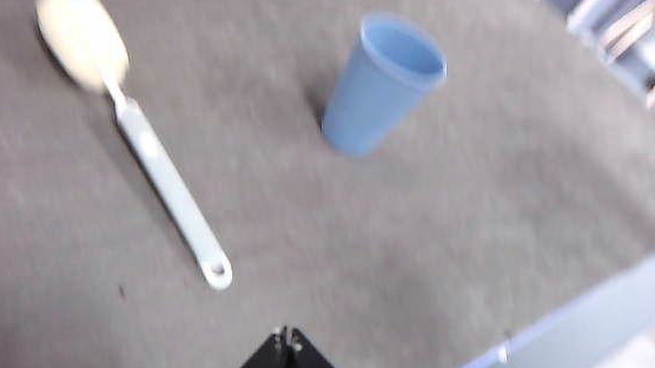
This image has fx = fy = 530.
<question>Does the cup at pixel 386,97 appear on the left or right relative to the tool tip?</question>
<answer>Right.</answer>
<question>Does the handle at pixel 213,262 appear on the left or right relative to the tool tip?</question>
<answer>Left.</answer>
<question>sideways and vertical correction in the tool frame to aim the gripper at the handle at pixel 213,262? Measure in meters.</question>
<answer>Left by 0.051 m / down by 0.074 m.</answer>
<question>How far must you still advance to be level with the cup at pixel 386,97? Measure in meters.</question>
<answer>Around 0.345 m.</answer>
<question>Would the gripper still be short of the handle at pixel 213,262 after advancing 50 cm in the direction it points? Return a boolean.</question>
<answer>False</answer>
